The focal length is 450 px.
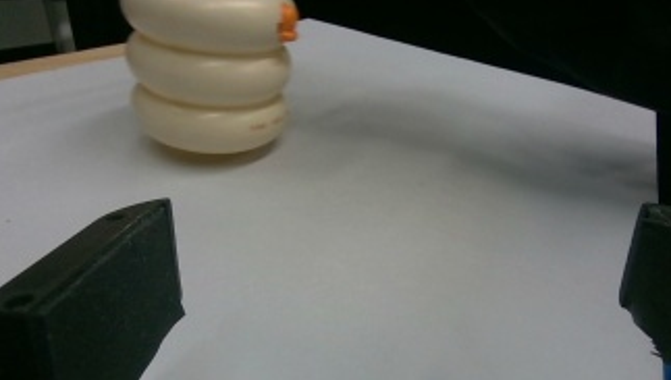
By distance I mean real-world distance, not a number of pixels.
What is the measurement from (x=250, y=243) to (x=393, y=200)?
9.9 centimetres

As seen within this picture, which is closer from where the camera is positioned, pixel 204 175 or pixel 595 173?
pixel 204 175

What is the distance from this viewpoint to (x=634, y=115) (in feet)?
1.602

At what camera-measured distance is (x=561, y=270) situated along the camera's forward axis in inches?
9.71

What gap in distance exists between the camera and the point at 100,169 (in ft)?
0.958

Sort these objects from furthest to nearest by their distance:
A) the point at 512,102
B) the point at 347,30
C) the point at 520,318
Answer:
the point at 347,30
the point at 512,102
the point at 520,318

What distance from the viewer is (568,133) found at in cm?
42.1

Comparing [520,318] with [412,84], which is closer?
[520,318]

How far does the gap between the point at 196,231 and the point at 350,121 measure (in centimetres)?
19.0

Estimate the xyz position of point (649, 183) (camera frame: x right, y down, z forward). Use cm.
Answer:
(25.4, -0.5, 35.0)

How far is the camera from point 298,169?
31.6 centimetres

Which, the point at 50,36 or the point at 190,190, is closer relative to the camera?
the point at 190,190

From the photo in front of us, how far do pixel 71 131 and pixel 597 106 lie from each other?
0.520 m

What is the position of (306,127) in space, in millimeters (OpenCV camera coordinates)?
(-23, -51, 375)

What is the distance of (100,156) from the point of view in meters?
0.305

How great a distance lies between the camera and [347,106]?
16.61 inches

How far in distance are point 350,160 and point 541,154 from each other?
17.0 centimetres

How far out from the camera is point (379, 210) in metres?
0.282

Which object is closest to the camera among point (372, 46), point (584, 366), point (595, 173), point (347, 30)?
point (584, 366)

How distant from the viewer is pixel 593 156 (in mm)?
384

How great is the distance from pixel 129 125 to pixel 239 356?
0.233m

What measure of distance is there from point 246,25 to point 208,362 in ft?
0.583

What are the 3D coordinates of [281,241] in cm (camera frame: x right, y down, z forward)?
(-2.9, 2.8, 24.7)
